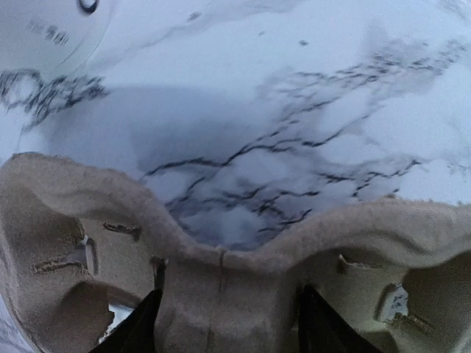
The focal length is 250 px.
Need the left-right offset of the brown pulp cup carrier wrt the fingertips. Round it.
left by 3 inches
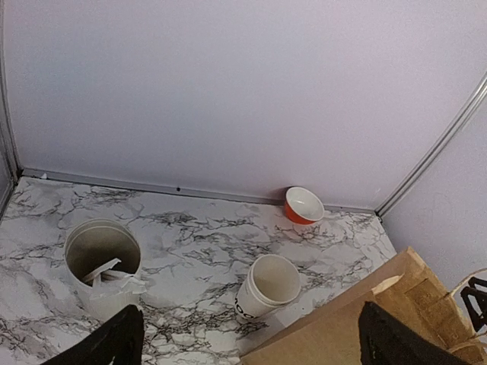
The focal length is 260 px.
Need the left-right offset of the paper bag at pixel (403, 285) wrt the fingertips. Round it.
right by 8 inches
